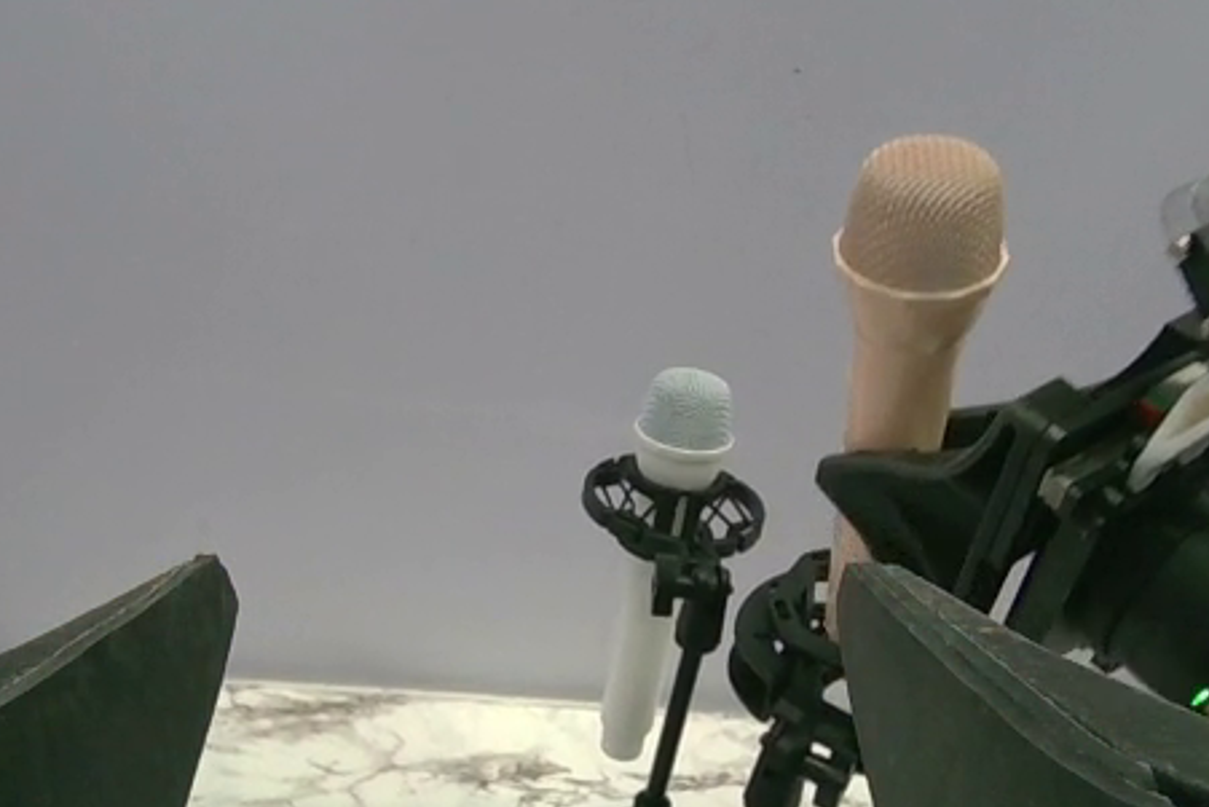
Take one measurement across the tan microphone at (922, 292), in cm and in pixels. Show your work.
Real size ≈ 4.0 cm
Endpoints: (848, 292), (990, 292)
Size in pixels = 990 - 848 = 142 px
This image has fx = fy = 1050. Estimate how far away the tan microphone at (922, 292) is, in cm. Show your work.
Depth = focal length * real size / size in pixels = 1050 * 4.0 / 142 = 29.6 cm
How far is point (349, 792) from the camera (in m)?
0.711
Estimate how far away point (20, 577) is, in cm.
75.0
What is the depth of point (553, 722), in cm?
81.5
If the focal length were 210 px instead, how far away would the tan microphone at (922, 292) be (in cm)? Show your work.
Depth = focal length * real size / size in pixels = 210 * 4.0 / 142 = 5.9 cm
